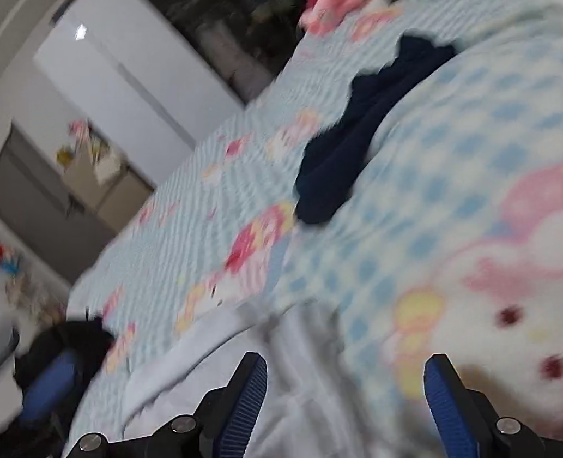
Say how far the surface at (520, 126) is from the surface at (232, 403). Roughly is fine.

8 in.

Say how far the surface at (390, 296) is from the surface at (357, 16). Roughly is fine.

33 in.

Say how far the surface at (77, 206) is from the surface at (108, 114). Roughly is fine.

43 in.

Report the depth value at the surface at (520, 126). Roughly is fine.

6 in.

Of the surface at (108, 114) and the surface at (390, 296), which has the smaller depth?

The surface at (390, 296).

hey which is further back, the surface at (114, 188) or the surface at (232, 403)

The surface at (114, 188).

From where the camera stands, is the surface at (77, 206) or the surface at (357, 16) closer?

The surface at (357, 16).

